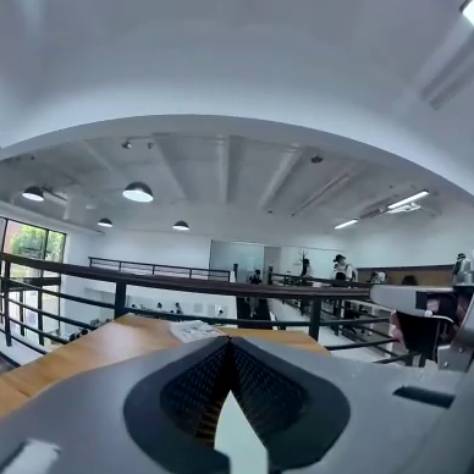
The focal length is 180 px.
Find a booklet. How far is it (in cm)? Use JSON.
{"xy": [198, 331], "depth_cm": 74.8}
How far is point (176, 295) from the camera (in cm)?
692.1
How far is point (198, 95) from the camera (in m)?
1.184
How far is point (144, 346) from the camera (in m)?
0.623
